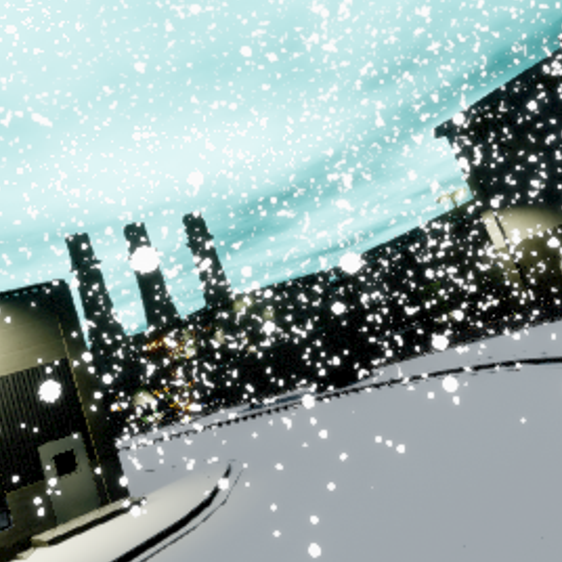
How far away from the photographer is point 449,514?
10983 mm

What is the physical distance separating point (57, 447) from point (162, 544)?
8.07 m

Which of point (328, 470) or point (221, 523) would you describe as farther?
point (328, 470)

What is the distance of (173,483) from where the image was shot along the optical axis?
78.4 feet

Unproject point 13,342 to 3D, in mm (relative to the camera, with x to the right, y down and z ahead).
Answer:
(-9012, 2003, 22218)

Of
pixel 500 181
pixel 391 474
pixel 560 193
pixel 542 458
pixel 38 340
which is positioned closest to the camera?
pixel 542 458

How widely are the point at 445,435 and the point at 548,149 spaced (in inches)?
1449

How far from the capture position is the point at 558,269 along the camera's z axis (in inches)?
1966

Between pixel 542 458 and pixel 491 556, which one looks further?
pixel 542 458

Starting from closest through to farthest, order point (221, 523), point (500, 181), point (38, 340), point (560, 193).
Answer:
point (221, 523)
point (38, 340)
point (560, 193)
point (500, 181)

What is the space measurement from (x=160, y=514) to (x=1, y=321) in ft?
28.4

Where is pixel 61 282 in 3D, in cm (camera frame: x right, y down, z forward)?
(-787, -3, 2353)

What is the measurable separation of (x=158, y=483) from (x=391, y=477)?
1298cm

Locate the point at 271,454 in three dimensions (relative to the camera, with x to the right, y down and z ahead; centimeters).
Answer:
(-45, 604, 2467)

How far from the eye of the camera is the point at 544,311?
4347 cm

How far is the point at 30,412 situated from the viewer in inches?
865

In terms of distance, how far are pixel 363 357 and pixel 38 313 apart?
22064mm

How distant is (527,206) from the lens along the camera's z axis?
50568 millimetres

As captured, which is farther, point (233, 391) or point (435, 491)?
point (233, 391)

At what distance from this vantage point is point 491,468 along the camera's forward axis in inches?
502

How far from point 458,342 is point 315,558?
33133 millimetres

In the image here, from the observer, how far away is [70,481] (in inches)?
875

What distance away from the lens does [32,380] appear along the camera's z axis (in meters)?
22.2
